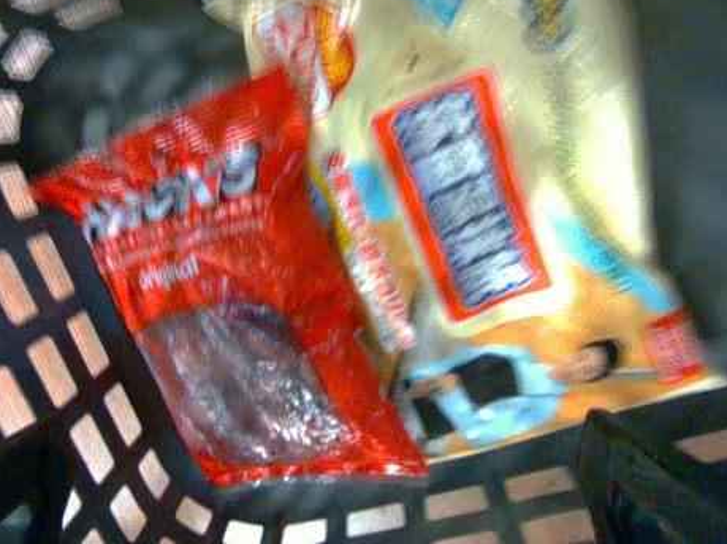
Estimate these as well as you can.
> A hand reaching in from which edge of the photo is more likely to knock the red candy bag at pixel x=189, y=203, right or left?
Left.
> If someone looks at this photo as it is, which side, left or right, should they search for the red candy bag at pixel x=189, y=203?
Left.
